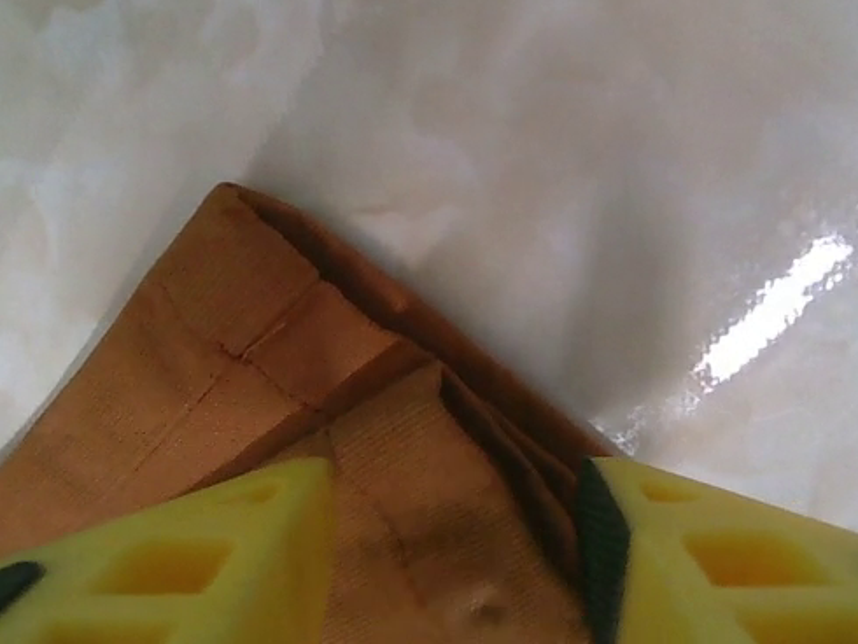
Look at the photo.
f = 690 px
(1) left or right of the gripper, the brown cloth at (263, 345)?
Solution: Left
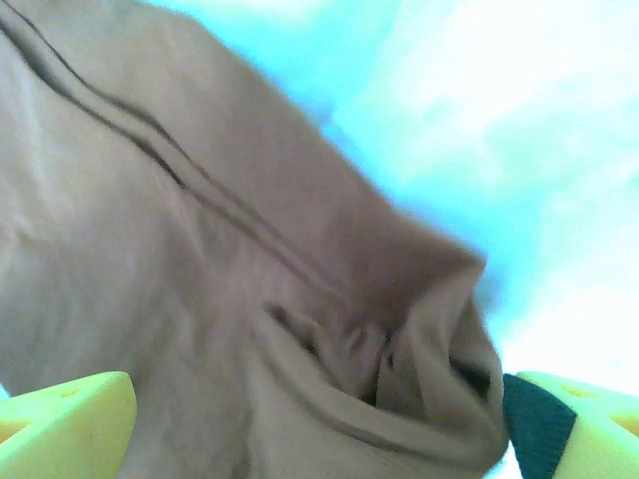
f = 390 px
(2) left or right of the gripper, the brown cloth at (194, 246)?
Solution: Left
